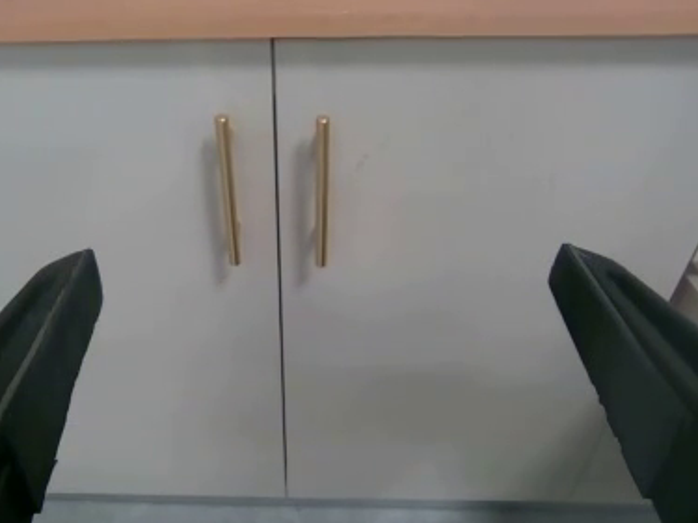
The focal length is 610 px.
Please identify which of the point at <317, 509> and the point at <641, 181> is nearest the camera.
The point at <641, 181>.
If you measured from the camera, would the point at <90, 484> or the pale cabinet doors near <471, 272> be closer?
The pale cabinet doors near <471, 272>.
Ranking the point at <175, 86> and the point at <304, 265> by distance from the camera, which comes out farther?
The point at <304, 265>.
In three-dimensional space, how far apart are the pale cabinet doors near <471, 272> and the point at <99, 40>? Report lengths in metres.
0.405 m.
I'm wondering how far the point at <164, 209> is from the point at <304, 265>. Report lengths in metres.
0.148 m.
